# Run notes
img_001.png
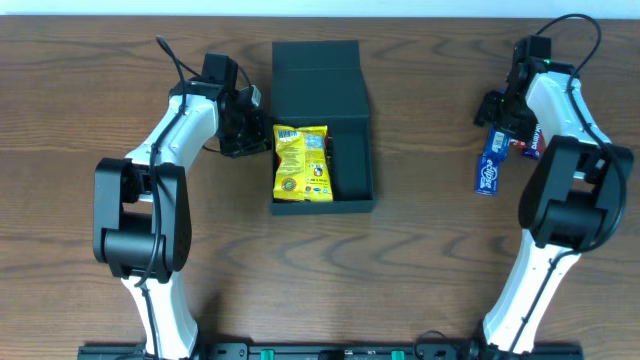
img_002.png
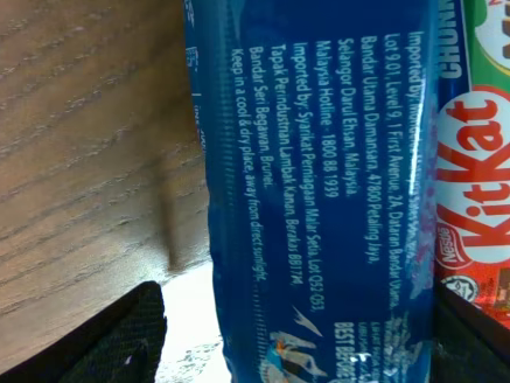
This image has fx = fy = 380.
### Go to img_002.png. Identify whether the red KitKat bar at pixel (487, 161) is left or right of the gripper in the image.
right

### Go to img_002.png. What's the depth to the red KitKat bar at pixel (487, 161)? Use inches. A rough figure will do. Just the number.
3

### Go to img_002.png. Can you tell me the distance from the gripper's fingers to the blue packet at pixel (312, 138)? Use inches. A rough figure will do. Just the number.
2

